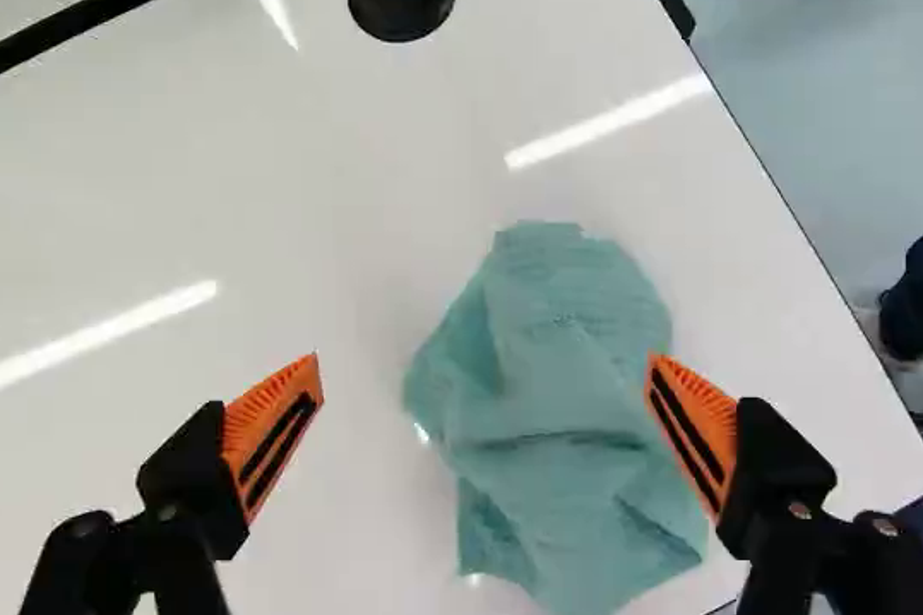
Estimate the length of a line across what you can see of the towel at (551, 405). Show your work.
Actual size ≈ 23.5 cm
Opposite edges: (494, 234), (619, 608)
Size in pixels = √((619 - 494)² + (608 - 234)²) = 394 px
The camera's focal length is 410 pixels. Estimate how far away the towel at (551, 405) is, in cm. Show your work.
Distance from the camera = focal length × actual size / size in pixels = 410 × 23.5 / 394 = 24.5 cm
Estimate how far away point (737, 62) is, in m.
1.146
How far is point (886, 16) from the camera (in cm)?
115.6
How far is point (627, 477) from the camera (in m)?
0.242
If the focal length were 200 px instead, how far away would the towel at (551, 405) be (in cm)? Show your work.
Distance from the camera = focal length × actual size / size in pixels = 200 × 23.5 / 394 = 11.9 cm
